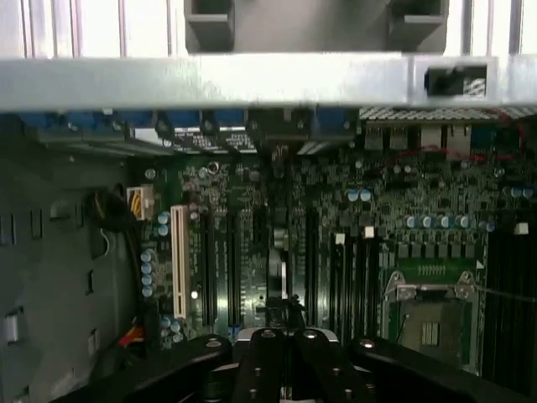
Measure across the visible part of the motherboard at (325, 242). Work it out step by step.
Actual size ≈ 27.4 cm
Edges: (141, 237), (488, 248)
Apparent size = √((488 - 141)² + (248 - 237)²) = 347 px
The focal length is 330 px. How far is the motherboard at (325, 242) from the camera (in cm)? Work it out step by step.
Distance = focal length · actual size / apparent size = 330 · 27.4 / 347 = 26.1 cm
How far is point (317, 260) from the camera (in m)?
0.26
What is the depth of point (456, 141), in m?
0.22
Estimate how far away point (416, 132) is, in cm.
23.2
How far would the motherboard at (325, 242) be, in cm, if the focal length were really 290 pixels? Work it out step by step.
Distance = focal length · actual size / apparent size = 290 · 27.4 / 347 = 22.9 cm
